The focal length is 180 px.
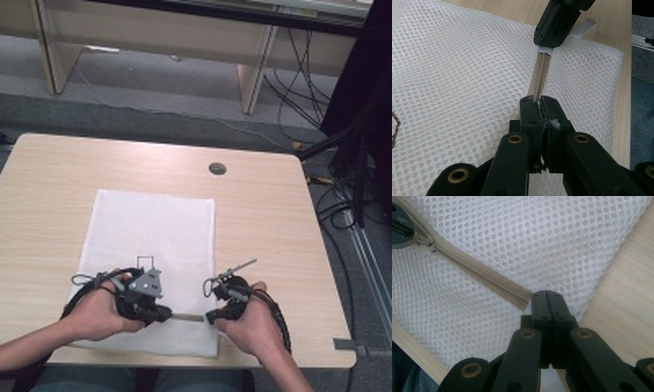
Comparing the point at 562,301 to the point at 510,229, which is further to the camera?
the point at 510,229

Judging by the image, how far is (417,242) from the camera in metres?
0.130

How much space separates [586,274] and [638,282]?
3.2 cm

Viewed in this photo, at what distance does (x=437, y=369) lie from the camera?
12.8 centimetres

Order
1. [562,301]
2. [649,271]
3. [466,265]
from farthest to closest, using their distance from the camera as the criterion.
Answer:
[466,265] → [649,271] → [562,301]

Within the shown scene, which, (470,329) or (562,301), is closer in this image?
(562,301)

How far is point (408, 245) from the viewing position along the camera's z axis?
0.346 feet

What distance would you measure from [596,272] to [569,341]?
0.057 meters

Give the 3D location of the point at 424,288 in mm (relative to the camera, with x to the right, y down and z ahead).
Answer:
(-70, -4, 129)

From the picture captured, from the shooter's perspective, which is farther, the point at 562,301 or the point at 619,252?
the point at 619,252

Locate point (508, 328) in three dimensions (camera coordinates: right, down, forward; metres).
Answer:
(-0.009, 0.022, 0.113)

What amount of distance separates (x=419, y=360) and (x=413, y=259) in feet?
0.243

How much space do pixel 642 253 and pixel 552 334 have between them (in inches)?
3.14

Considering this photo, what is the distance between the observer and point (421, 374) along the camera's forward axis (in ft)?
0.695

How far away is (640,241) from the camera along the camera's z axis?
104mm

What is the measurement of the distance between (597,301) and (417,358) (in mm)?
132

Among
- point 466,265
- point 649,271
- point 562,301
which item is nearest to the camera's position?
point 562,301

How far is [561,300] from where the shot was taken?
0.082 meters

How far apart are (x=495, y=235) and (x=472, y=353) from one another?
0.078 meters

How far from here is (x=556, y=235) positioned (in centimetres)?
10.9

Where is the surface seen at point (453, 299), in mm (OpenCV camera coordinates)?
(-48, 4, 123)

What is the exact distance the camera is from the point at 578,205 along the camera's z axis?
0.108 meters

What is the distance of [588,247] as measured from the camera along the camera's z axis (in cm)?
10.5
